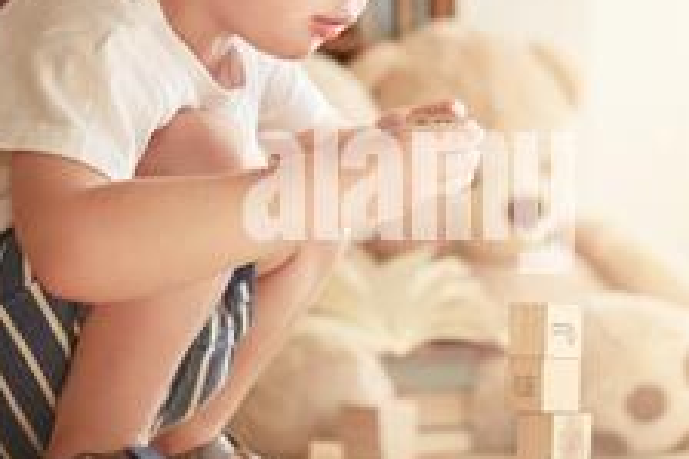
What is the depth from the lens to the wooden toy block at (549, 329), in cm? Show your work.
Opposite edges: (507, 329), (583, 329)
Actual span across the view ≈ 4.4 cm
Apparent span = 583 − 507 = 76 px
Focal length ≈ 1510 px
Depth = focal length × actual span ÷ apparent span = 1510 × 4.4 ÷ 76 = 87.4 cm
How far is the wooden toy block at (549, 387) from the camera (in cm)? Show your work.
Opposite edges: (508, 384), (582, 384)
Actual span across the view ≈ 4.3 cm
Apparent span = 582 − 508 = 74 px
Depth = focal length × actual span ÷ apparent span = 1510 × 4.3 ÷ 74 = 87.7 cm
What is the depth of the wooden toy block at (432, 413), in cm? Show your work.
Opposite edges: (403, 398), (469, 398)
Actual span across the view ≈ 8.1 cm
Apparent span = 469 − 403 = 66 px
Depth = focal length × actual span ÷ apparent span = 1510 × 8.1 ÷ 66 = 185.3 cm
